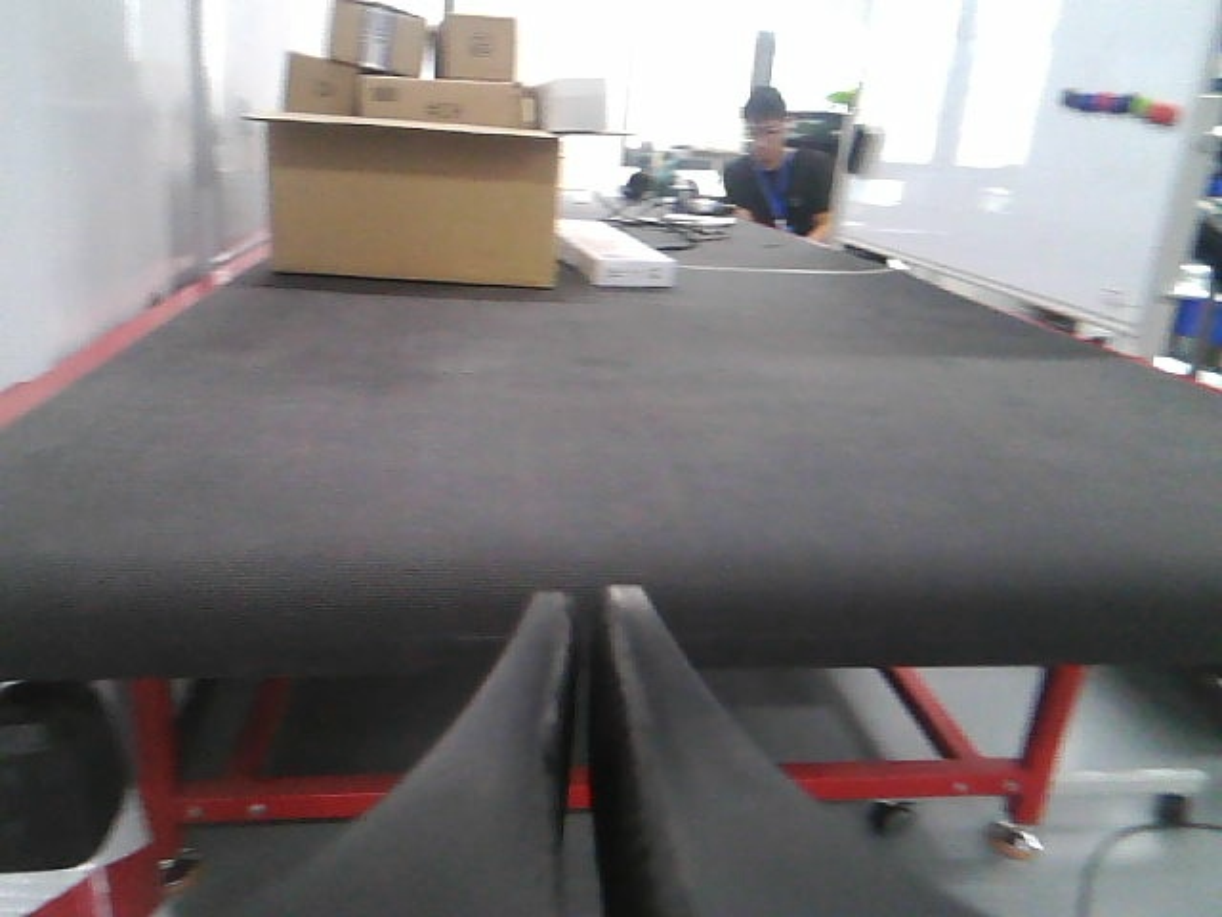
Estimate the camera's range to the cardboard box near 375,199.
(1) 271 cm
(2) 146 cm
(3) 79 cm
(2)
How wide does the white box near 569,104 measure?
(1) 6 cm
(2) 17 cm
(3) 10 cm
(3)
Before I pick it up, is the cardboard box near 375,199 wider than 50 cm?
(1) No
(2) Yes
(1)
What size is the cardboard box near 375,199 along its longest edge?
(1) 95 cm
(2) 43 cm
(2)
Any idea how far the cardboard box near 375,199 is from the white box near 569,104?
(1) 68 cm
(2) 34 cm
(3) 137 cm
(2)
